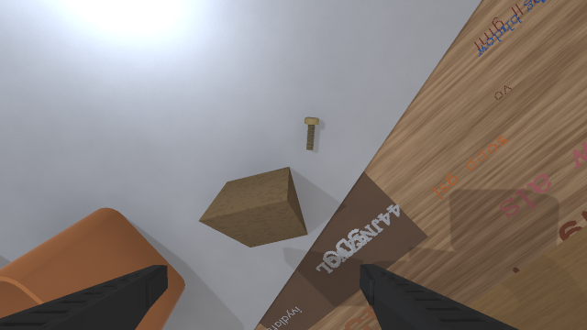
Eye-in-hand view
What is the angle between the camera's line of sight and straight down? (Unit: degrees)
Roughly 17°
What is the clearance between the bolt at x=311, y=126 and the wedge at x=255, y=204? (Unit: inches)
Roughly 0.7 in
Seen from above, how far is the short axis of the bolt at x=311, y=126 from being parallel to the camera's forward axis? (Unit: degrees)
Roughly 87°
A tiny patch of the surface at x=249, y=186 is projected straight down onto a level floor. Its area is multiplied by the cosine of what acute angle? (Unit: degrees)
Roughly 90°
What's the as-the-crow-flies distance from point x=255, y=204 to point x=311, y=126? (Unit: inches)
Roughly 2.6 in
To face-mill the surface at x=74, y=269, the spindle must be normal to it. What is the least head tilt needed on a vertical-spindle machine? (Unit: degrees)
Roughly 90°
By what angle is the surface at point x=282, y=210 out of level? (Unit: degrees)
Roughly 45°
